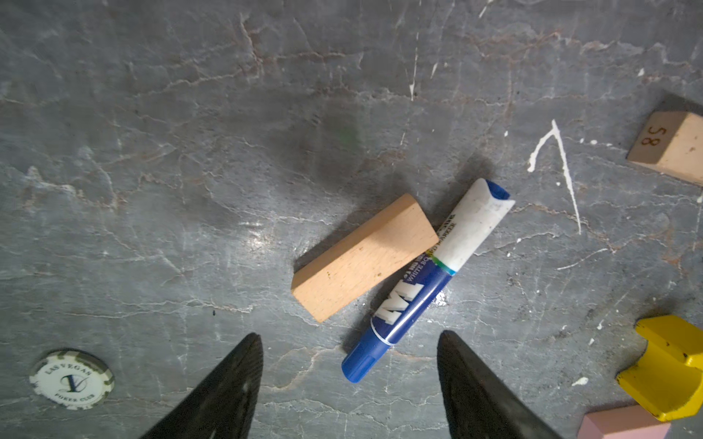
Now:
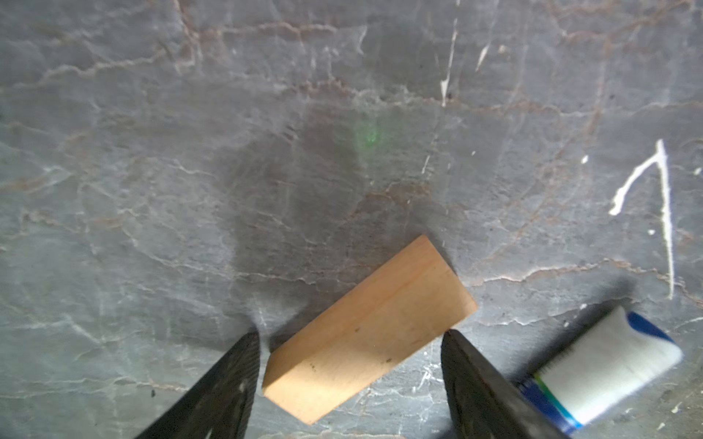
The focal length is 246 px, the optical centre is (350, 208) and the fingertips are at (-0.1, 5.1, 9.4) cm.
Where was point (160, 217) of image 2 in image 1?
[230, 176]
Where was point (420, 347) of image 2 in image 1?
[401, 266]
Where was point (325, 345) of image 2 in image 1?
[338, 259]
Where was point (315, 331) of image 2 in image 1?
[330, 253]
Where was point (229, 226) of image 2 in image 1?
[274, 183]
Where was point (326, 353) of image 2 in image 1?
[338, 265]
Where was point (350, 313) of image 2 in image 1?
[355, 239]
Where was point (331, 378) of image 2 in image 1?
[339, 285]
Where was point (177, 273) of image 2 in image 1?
[238, 217]
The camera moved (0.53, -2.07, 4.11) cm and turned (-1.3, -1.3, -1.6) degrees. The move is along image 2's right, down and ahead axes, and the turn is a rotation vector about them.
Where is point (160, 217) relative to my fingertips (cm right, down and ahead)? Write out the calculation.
Match in image 1: (230, 176)
Lens distortion: small
Corrected for the turn = (230, 176) rotated by (1.3, 1.3, 1.6) degrees = (237, 167)
Disparity in x = 237 - 160 = 77 px
Pixels from centre = 237 - 350 = -113 px
Depth = (focal length · move right - pixels from centre · move ahead) / disparity = (246 · 0.53 - (-113) · 4.11) / 77 = (130.38 - (-464.43)) / 77 = 594.81 / 77 = 7.7 cm
Right of the camera = (x - centre x) · depth / focal length = (160 - 350) · 7.7 / 246 = -5.9 cm
Down from the camera = (y - centre y) · depth / focal length = (217 - 208) · 7.7 / 246 = 0.3 cm
Offset = (right, down, depth) - fingertips = (-5.9, 0.3, 7.7) - (-0.1, 5.1, 9.4) = (-5.8, -4.8, -1.7) cm
Between the fingers? no
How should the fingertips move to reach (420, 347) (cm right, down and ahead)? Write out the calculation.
Match in image 1: (401, 266)
Lens distortion: small
Corrected for the turn = (401, 266) rotated by (1.3, 1.3, 1.6) degrees = (405, 262)
Disparity in y = 262 - 347 = -85 px
Pixels from centre = 262 - 208 = 54 px
Depth = (focal length · move down - pixels from centre · move ahead) / disparity = (246 · (-2.07) - 54 · 4.11) / (-85) = (-509.22 - 221.94) / (-85) = -731.16 / (-85) = 8.6 cm
Right of the camera ≈ 2.4 cm
Down from the camera ≈ 4.6 cm
Offset = (right, down, depth) - fingertips = (2.4, 4.6, 8.6) - (-0.1, 5.1, 9.4) = (2.5, -0.5, -0.8) cm
Between the fingers? maybe
